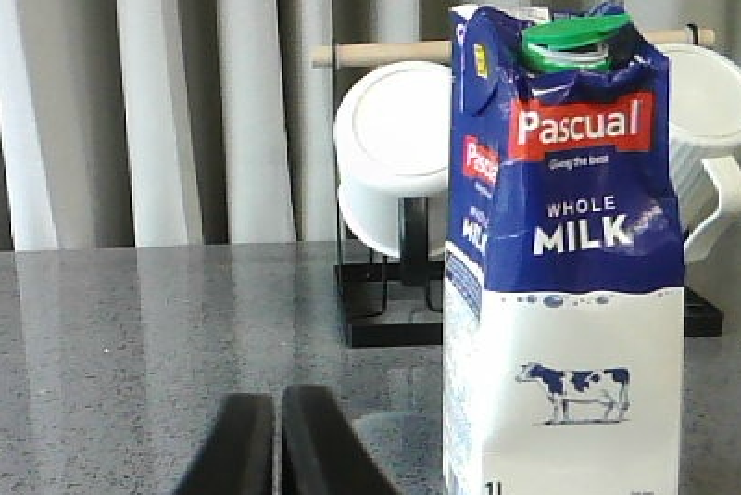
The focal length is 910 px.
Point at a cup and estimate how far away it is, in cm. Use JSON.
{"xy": [714, 112], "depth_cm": 49.0}
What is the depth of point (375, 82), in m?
0.515
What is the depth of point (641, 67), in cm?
29.5
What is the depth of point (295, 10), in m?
0.745
